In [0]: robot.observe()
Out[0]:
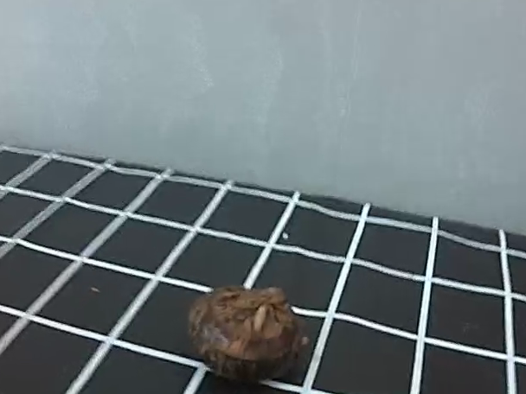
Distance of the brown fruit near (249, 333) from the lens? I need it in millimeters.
222 millimetres
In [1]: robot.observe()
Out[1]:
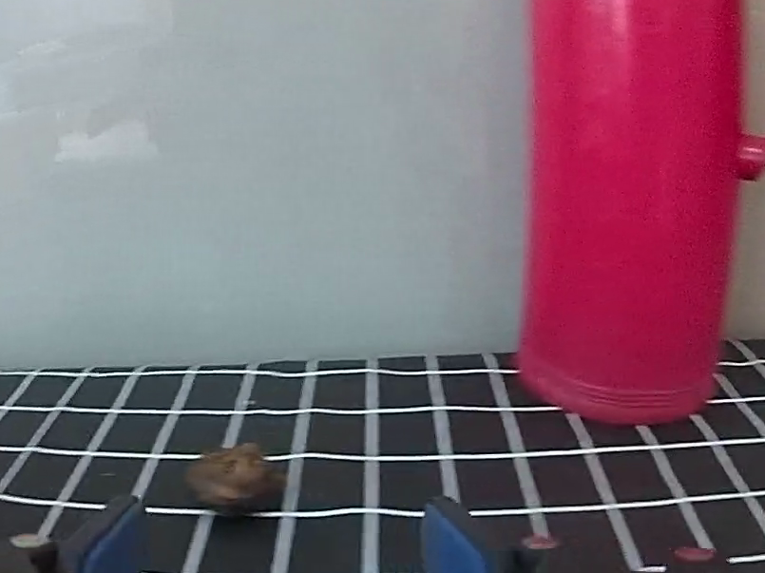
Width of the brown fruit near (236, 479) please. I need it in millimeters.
33 millimetres
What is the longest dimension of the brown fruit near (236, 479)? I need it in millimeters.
47 millimetres
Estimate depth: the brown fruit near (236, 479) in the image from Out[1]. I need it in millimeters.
323 millimetres
